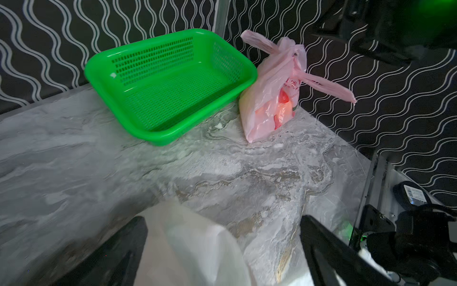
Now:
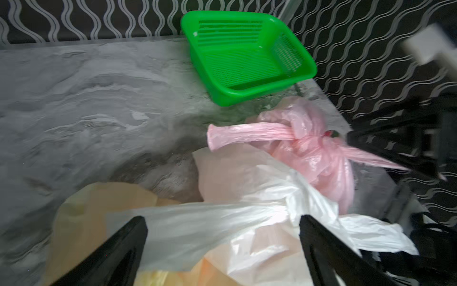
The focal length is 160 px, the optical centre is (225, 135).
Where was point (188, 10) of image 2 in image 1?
[101, 50]
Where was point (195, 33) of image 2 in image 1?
[113, 75]
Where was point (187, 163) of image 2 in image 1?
hidden
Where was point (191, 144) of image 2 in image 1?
[130, 208]
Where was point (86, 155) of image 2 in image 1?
out of view
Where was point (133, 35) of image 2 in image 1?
[43, 96]
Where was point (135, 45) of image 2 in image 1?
[45, 109]
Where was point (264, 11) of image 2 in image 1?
[194, 24]
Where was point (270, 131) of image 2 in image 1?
moved
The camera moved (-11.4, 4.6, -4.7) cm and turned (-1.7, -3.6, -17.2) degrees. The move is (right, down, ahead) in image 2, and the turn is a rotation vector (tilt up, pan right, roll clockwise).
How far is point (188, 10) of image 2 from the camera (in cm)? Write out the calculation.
Match in image 1: (101, 50)
Lens distortion: small, but non-square pixels can throw off triangulation
Estimated depth ≈ 50.1 cm
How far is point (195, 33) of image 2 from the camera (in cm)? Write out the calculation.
Match in image 1: (113, 75)
Lens distortion: small, but non-square pixels can throw off triangulation
Estimated depth ≈ 45.4 cm
